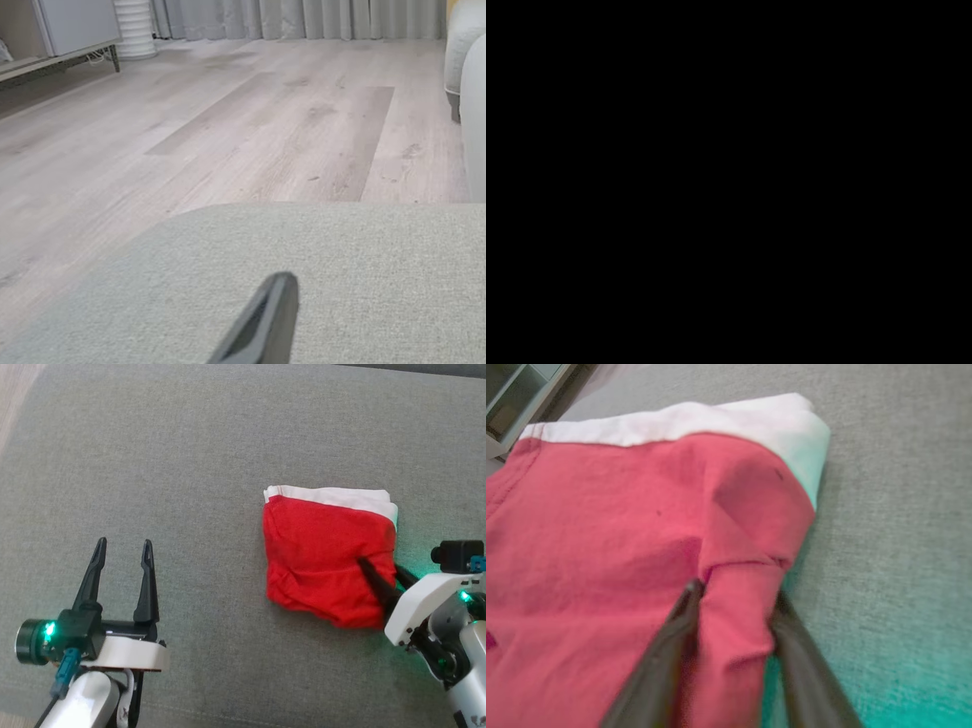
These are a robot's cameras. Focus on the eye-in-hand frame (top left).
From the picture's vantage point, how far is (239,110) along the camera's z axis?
7.116ft

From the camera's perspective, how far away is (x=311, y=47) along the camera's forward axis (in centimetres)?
339.4

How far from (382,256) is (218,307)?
0.111 meters

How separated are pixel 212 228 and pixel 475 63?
106.4cm

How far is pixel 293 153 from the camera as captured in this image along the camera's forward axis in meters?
1.651

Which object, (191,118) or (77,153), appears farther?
(191,118)

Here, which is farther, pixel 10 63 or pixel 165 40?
pixel 165 40

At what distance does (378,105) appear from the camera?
6.739 feet

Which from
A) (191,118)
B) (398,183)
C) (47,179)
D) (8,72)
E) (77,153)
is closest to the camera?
(398,183)

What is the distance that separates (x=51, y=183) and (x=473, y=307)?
1540 millimetres

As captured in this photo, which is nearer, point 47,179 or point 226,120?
point 47,179

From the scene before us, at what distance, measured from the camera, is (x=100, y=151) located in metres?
1.863

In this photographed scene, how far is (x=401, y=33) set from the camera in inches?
138.80

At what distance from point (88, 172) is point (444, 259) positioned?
1501 mm

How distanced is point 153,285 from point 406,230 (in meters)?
0.182

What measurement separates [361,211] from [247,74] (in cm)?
244.9

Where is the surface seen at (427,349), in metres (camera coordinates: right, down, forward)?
(0.090, 0.084, 0.241)

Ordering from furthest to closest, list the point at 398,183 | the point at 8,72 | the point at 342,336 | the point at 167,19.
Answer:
1. the point at 167,19
2. the point at 8,72
3. the point at 398,183
4. the point at 342,336

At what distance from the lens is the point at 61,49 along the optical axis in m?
2.638

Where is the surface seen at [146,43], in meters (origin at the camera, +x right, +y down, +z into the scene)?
(-0.519, -0.784, 3.345)

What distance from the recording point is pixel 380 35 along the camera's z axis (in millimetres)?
3584

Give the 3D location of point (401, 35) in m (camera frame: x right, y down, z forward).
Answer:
(1.072, -1.020, 3.536)

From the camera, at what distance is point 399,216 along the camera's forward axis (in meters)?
0.401
